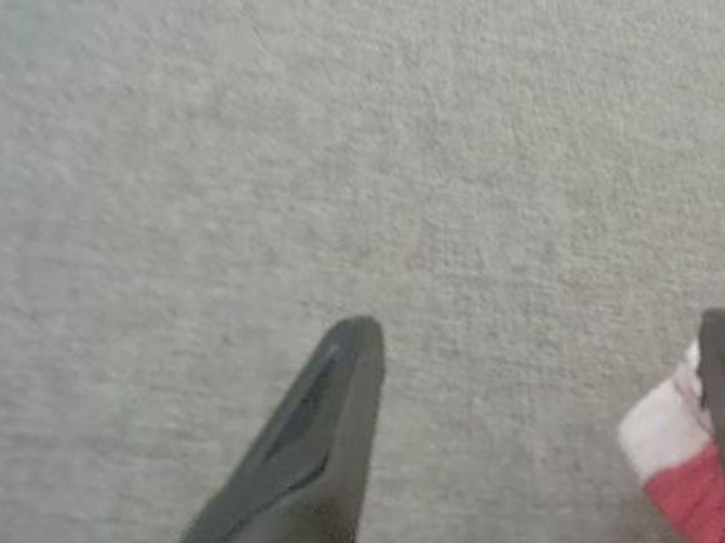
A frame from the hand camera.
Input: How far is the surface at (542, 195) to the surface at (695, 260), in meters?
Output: Somewhere around 0.035 m.
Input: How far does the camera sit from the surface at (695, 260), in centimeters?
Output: About 16.6 cm from the camera.
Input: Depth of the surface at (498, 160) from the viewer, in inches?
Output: The depth is 6.7 in.
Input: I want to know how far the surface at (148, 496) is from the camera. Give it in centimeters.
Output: Roughly 12.6 cm.
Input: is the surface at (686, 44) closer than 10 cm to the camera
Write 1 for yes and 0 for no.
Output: 0
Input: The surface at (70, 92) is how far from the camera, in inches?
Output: 6.3 in from the camera.
